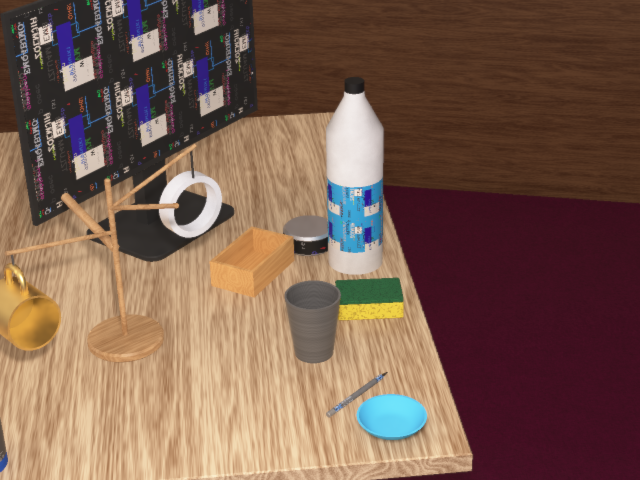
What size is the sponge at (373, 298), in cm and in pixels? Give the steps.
Actual size ≈ 9.2 cm
Edges: (340, 300), (402, 297)
Size in pixels = √((402 - 340)² + (300 - 297)²) = 62 px
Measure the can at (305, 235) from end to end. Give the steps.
Actual size ≈ 6.2 cm
Edges: (289, 235), (327, 235)
Size in pixels = 327 - 289 = 38 px
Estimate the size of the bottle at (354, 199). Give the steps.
Actual size ≈ 31.7 cm
Edges: (354, 77), (354, 274)
Size in pixels = 274 - 77 = 197 px
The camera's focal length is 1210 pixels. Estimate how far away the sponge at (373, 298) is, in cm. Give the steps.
Depth = focal length · actual size / size in pixels = 1210 · 9.2 / 62 = 179.5 cm
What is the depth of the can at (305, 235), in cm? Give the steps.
Depth = focal length · actual size / size in pixels = 1210 · 6.2 / 38 = 197.4 cm
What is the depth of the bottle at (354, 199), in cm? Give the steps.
Depth = focal length · actual size / size in pixels = 1210 · 31.7 / 197 = 194.7 cm
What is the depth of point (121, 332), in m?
1.755
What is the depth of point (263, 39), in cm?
409.1
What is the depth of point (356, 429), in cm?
156.9
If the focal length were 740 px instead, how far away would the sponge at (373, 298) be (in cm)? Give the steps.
Depth = focal length · actual size / size in pixels = 740 · 9.2 / 62 = 109.8 cm
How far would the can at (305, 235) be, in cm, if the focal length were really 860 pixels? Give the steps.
Depth = focal length · actual size / size in pixels = 860 · 6.2 / 38 = 140.3 cm
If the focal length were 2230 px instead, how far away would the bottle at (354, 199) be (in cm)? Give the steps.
Depth = focal length · actual size / size in pixels = 2230 · 31.7 / 197 = 358.8 cm
